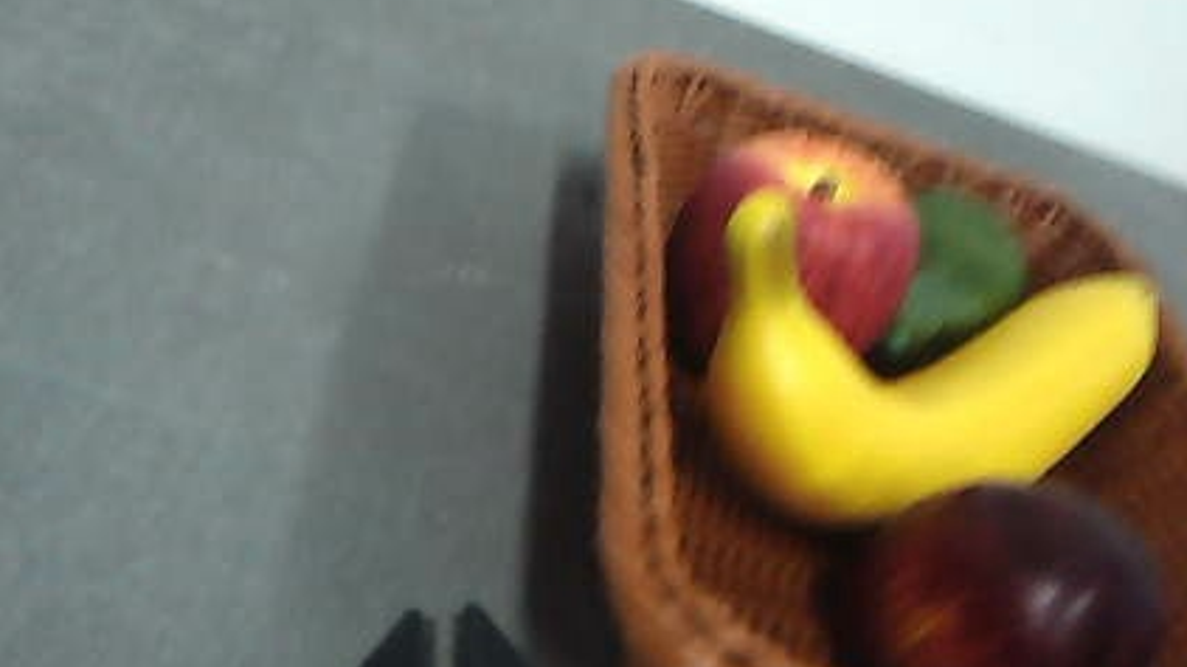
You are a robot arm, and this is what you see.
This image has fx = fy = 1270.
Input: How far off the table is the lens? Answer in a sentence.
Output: It's 213 mm up.
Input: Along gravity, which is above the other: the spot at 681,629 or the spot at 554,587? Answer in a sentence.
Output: The spot at 681,629 is higher.
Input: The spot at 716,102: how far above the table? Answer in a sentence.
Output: It's 56 mm up.
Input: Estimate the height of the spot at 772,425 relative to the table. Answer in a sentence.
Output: Its height is 51 mm.
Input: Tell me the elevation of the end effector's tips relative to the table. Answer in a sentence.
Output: I'd estimate 122 mm.
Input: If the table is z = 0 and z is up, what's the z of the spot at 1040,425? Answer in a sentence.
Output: Its height is 50 mm.
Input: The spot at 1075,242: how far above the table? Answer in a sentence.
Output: It's 57 mm up.
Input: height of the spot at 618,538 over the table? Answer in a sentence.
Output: It's 58 mm up.
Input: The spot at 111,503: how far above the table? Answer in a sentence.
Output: It's 0 mm up.
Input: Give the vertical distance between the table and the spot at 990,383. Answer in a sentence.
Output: Its height is 53 mm.
